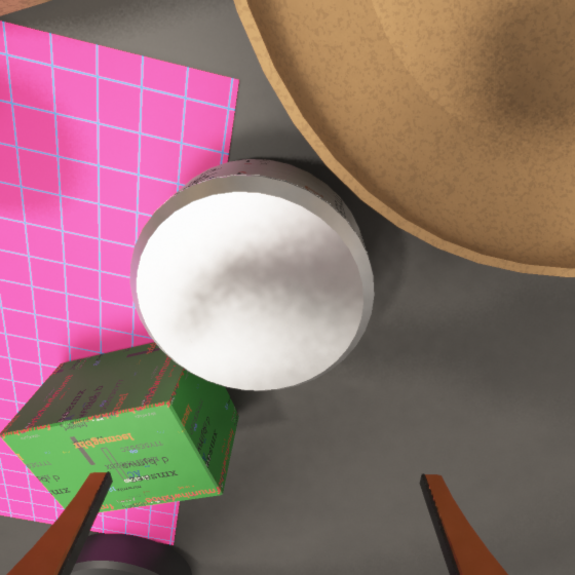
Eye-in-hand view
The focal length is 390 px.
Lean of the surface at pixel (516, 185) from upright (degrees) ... 63
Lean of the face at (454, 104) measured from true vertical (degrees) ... 90
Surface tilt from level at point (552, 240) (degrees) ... 47
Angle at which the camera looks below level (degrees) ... 62
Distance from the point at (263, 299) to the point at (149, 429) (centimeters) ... 7
